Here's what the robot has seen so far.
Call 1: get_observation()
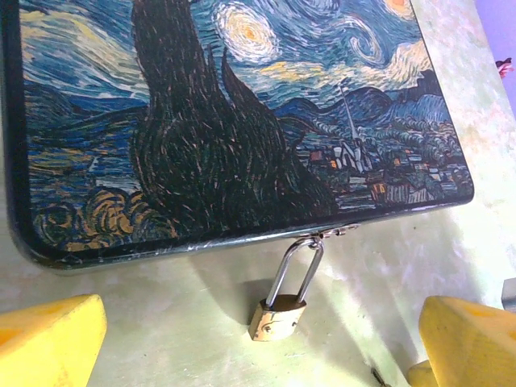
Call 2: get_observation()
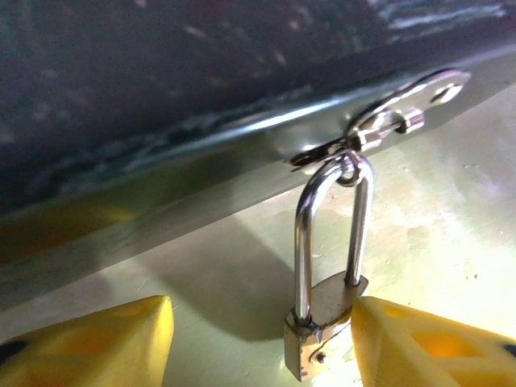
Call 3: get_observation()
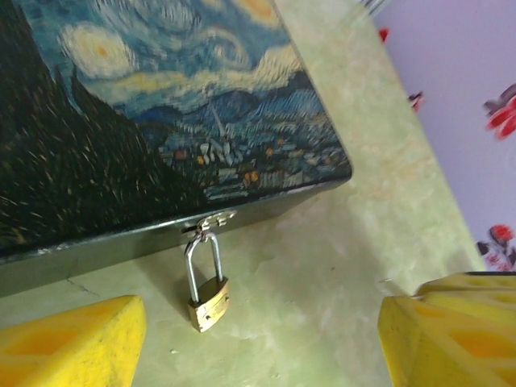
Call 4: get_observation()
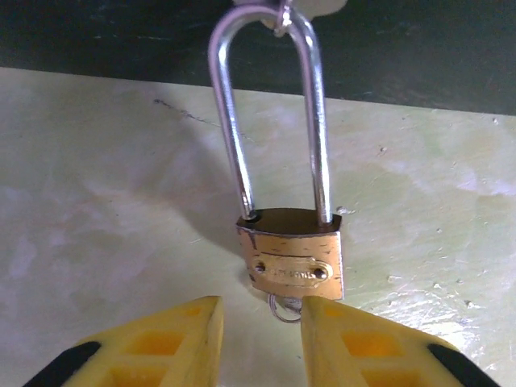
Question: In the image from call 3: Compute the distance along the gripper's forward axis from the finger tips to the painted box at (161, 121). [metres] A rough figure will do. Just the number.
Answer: 0.08

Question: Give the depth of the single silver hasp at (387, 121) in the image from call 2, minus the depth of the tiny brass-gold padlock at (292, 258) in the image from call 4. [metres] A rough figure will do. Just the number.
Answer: -0.04

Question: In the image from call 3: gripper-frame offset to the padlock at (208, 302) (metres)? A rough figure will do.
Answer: left: 0.03, down: 0.08, forward: 0.07

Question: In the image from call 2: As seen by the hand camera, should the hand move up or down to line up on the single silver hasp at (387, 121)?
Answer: up

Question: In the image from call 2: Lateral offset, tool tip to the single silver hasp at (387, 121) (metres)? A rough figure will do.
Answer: right: 0.02

